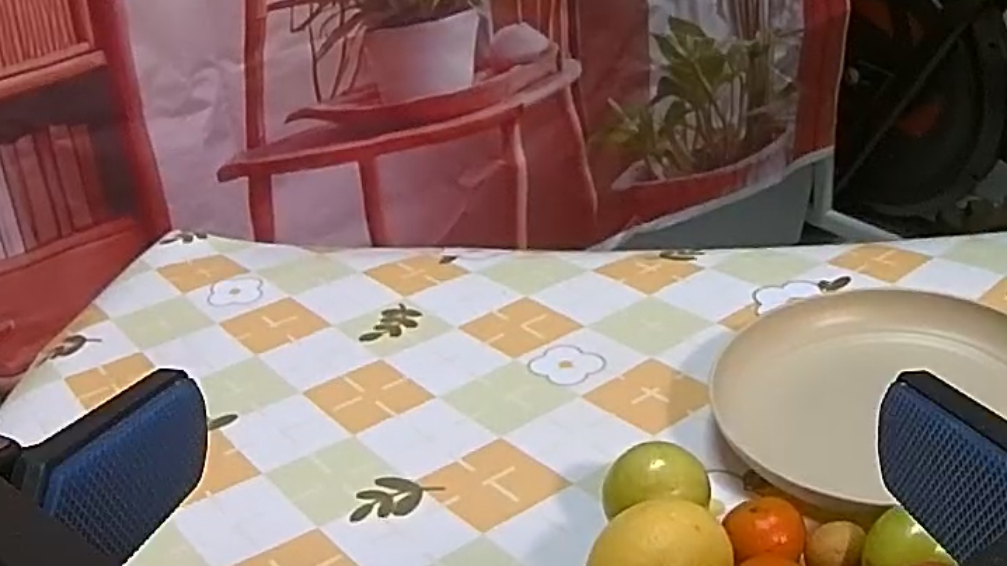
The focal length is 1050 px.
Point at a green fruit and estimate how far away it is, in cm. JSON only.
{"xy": [657, 468], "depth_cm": 43.2}
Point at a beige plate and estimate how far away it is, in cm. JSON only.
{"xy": [797, 385], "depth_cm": 53.7}
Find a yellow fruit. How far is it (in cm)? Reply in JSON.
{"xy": [665, 544], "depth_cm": 37.5}
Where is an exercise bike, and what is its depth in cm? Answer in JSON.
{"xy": [976, 69], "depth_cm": 145.3}
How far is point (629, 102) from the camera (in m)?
1.312
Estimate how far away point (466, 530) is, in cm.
46.1
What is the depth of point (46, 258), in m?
0.894
